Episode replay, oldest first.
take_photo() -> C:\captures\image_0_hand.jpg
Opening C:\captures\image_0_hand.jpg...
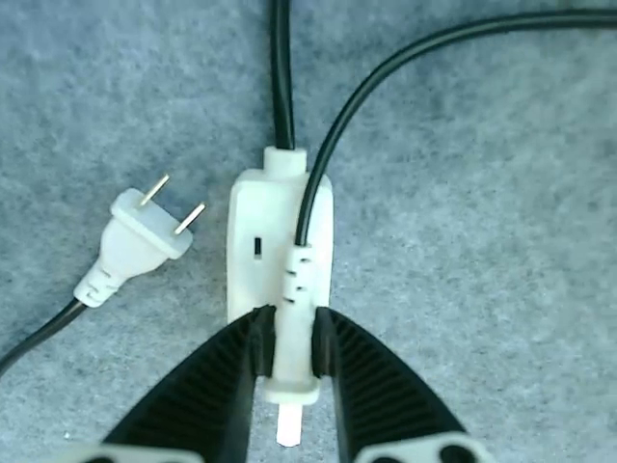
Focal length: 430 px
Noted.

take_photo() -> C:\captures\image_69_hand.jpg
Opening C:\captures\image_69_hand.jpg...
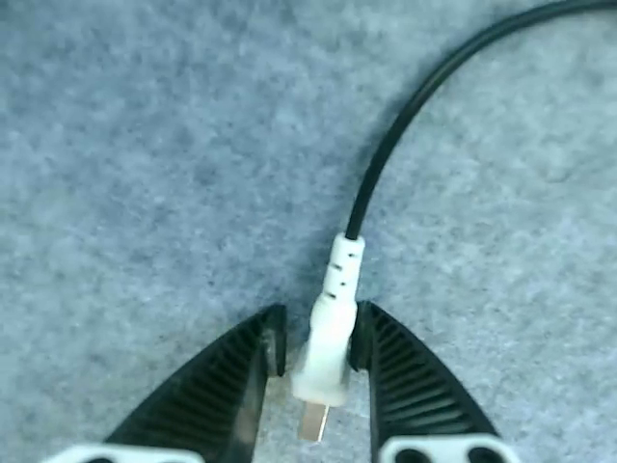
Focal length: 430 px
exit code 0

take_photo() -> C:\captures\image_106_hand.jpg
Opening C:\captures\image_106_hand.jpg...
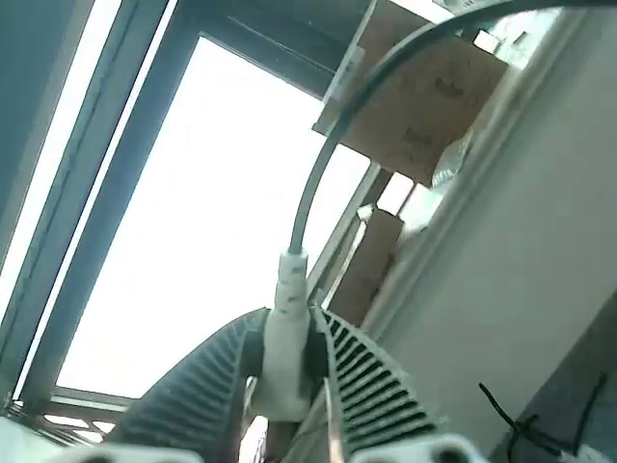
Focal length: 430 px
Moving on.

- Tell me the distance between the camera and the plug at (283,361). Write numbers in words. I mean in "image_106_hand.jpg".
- twelve centimetres
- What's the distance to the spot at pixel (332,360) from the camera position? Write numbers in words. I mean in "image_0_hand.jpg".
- eleven centimetres
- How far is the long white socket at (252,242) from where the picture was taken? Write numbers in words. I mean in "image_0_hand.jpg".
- thirteen centimetres
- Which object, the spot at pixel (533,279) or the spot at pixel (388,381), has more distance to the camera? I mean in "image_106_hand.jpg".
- the spot at pixel (533,279)
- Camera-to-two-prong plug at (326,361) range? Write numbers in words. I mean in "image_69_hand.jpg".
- twelve centimetres
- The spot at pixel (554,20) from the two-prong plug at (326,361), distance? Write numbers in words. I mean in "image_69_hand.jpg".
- eleven centimetres
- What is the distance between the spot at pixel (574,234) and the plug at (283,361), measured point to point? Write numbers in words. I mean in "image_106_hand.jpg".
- fifty-five centimetres
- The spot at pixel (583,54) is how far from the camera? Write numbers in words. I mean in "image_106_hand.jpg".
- forty-nine centimetres
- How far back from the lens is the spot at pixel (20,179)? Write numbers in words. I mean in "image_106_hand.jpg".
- fifty-nine centimetres
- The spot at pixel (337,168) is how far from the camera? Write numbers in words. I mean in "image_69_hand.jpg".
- thirteen centimetres
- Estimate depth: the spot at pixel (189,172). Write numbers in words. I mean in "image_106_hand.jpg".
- seventy-seven centimetres
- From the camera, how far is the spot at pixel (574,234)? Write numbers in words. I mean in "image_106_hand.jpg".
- fifty-five centimetres
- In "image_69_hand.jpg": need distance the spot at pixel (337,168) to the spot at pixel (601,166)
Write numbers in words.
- eight centimetres
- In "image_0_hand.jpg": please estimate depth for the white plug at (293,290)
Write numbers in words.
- twelve centimetres
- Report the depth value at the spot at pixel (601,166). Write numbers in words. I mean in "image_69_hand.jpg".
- thirteen centimetres
